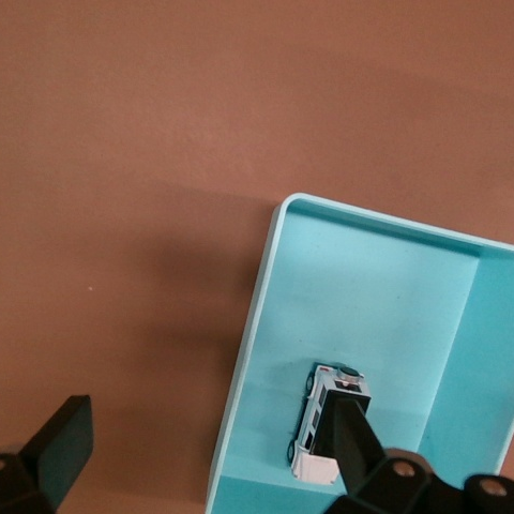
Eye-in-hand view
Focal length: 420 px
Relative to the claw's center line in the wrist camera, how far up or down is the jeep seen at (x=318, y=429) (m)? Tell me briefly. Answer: That's 0.128 metres down, gripper frame.
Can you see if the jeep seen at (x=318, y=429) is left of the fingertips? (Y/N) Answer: N
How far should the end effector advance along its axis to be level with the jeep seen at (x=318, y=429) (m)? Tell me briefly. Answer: About 0.213 metres along the axis.
